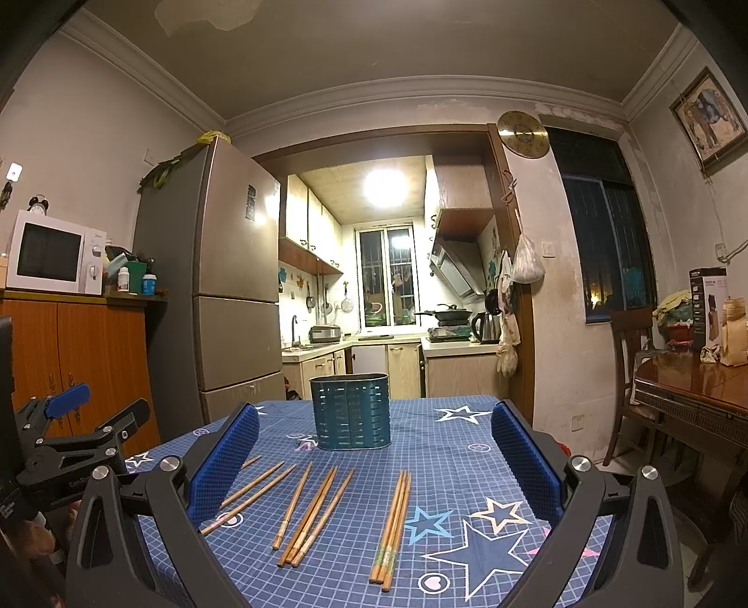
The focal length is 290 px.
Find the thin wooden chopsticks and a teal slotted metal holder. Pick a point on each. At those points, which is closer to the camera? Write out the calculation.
Thin wooden chopsticks: pixel (388, 527), depth ≈ 26.5 cm
Teal slotted metal holder: pixel (351, 412), depth ≈ 52.0 cm
Comparison: 26.5 < 52.0
Closer: thin wooden chopsticks
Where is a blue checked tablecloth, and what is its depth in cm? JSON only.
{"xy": [458, 449], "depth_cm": 46.4}
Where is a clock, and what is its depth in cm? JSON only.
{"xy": [523, 133], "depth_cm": 133.2}
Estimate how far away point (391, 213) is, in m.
3.465
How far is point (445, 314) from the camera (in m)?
2.292
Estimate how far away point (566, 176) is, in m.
1.381
